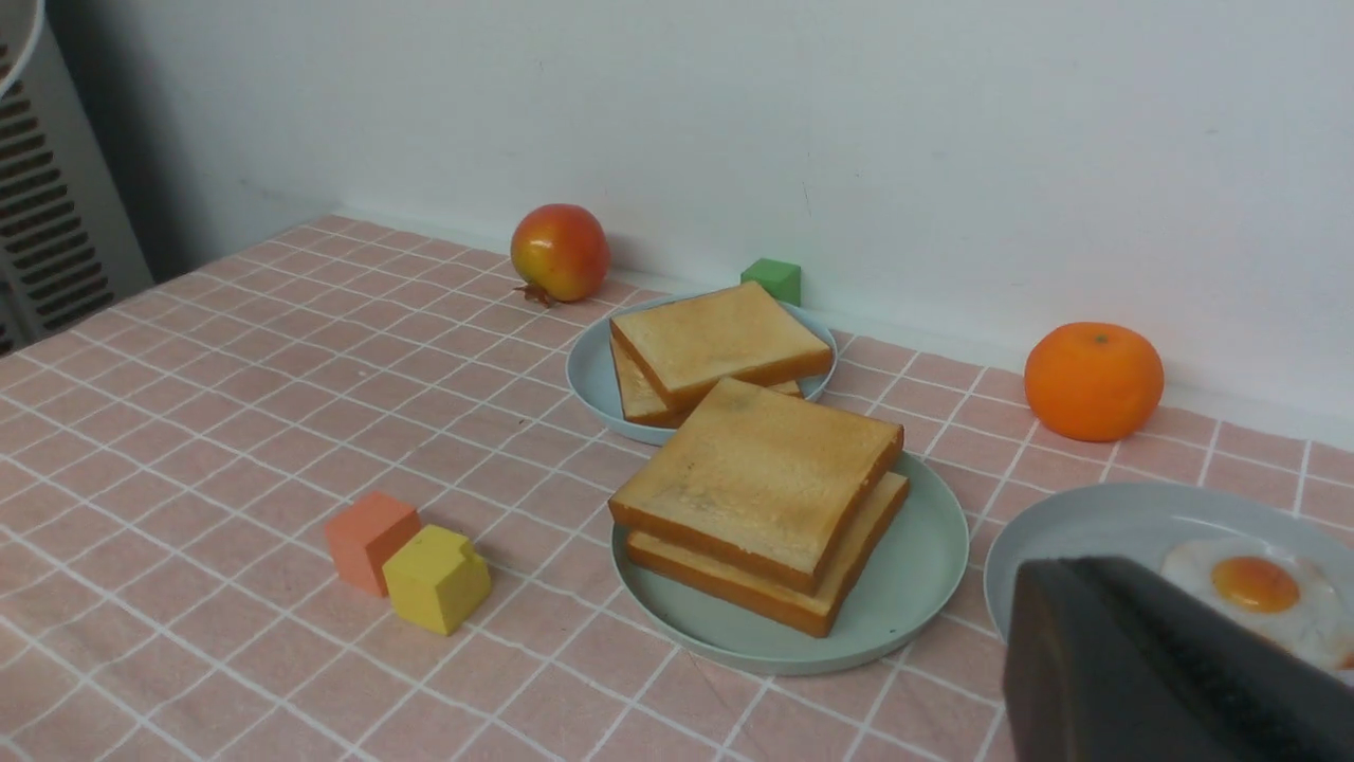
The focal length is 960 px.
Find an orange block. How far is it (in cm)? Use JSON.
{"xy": [378, 525], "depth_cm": 50.7}
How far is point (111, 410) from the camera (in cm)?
69.9
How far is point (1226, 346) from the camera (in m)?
0.602
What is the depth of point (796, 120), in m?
0.680
